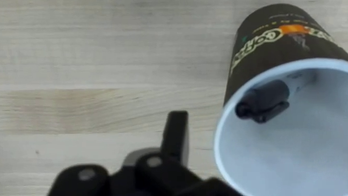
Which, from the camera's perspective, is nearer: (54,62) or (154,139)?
(54,62)

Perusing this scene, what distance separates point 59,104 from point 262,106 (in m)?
0.20

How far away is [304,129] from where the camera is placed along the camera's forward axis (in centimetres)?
22.2

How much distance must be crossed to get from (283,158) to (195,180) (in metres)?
0.12

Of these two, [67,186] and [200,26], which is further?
[200,26]

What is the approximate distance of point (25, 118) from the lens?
32.2cm

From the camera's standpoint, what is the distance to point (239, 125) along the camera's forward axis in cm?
20.1

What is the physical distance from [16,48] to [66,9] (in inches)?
1.99

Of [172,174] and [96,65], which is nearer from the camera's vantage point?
[172,174]

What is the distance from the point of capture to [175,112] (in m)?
0.15

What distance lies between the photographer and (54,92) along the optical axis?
0.30 m

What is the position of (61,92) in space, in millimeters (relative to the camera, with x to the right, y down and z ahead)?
(-85, -5, 304)

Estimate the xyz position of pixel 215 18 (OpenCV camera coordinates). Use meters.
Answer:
(0.029, -0.054, 0.258)

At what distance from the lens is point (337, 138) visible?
20.2 centimetres

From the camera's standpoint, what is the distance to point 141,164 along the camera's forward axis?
11.6 centimetres

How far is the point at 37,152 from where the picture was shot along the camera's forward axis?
1.120 ft

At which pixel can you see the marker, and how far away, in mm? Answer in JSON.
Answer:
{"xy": [269, 99], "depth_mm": 165}

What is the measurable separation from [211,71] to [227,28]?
0.04m
